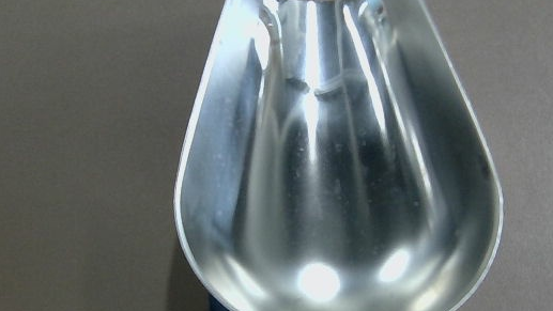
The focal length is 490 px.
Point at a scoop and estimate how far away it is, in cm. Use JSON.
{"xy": [339, 200], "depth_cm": 16.4}
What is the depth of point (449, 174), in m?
0.158
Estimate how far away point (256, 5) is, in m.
0.187
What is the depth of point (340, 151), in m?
0.171
